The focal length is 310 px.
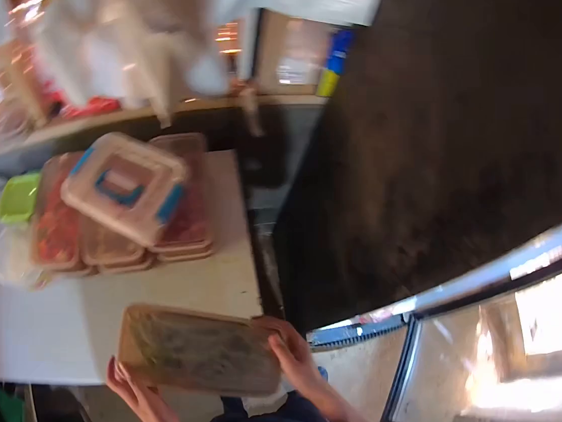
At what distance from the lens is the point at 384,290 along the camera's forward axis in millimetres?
574

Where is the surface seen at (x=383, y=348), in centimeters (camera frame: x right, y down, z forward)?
(55.3, 71.3, 145.6)

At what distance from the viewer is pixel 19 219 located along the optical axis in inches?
19.09

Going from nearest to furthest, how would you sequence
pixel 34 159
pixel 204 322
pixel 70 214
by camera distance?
pixel 204 322 → pixel 70 214 → pixel 34 159

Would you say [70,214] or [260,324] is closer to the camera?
[260,324]

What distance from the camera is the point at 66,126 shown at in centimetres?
62.3

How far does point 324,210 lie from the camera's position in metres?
0.880

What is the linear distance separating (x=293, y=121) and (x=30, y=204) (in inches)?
29.35

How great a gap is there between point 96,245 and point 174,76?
0.354 meters

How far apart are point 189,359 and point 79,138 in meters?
0.633

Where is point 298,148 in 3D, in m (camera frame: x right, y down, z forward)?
(0.061, -0.210, 1.029)

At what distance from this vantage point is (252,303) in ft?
2.124

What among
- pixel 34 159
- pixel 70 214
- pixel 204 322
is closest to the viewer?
pixel 204 322

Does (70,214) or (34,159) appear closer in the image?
(70,214)

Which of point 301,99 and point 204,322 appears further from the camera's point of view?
point 301,99

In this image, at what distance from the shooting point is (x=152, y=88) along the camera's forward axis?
0.502 m

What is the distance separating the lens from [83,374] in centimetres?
51.7

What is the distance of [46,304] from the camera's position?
0.496 m

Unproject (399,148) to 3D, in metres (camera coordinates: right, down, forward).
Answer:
(0.201, -0.107, 0.490)

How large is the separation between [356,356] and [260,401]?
21.53 inches

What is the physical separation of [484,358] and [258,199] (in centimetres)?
181.8

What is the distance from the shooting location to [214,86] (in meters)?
0.575

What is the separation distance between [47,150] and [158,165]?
0.470m
